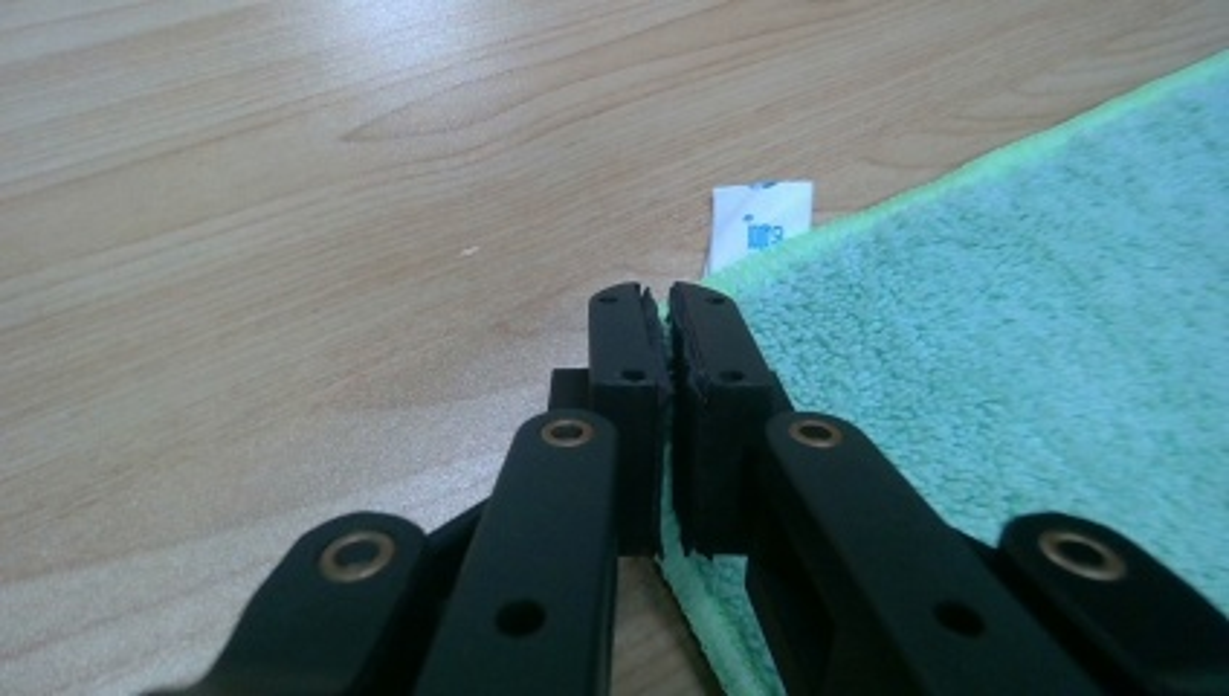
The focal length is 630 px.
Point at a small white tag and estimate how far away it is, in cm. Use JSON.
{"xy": [760, 210], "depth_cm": 13.4}
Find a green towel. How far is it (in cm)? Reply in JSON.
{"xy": [992, 317], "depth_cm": 11.3}
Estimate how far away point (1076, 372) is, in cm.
10.8
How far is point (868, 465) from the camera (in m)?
0.069
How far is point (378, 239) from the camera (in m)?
0.121
